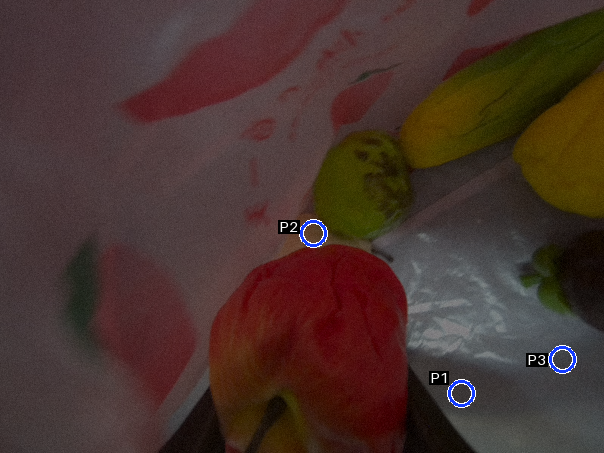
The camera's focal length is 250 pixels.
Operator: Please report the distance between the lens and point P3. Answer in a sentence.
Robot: The distance between the lens and point P3 is 16.2 centimetres.
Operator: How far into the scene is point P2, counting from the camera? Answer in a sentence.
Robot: The z-distance from the camera to point P2 is 20.6 centimetres.
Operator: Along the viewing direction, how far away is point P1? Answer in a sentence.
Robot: Point P1 has a depth from the camera of 19.2 centimetres.
